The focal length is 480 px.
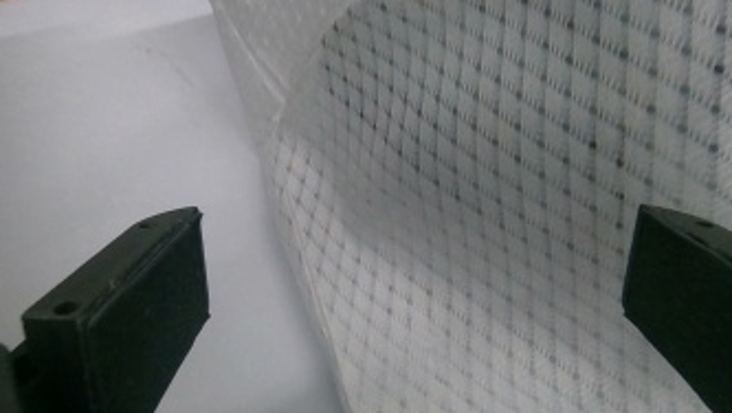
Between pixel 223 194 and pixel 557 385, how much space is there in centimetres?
13.2

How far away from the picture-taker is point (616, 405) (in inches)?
5.20

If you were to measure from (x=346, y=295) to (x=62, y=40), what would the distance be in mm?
220

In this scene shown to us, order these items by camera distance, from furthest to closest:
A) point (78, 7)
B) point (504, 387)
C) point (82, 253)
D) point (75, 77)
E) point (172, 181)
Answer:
point (78, 7), point (75, 77), point (172, 181), point (82, 253), point (504, 387)

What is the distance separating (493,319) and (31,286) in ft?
0.493

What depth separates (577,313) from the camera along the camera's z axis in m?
0.143

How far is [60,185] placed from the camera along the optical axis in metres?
0.185

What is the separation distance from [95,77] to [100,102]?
0.068 feet

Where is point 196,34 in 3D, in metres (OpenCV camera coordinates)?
(-0.093, -0.095, 0.259)

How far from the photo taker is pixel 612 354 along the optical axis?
0.136 meters

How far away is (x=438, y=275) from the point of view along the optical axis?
15.9 cm

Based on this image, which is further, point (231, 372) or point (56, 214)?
point (56, 214)

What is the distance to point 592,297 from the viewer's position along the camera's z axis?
0.141 m

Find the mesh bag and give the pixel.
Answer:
[513, 157]

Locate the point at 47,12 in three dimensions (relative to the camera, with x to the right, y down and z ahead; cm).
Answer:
(-18.6, -11.4, 27.4)

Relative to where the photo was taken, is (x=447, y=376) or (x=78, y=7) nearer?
(x=447, y=376)

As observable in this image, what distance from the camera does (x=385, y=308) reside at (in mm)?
153

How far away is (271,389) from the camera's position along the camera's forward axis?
136 mm
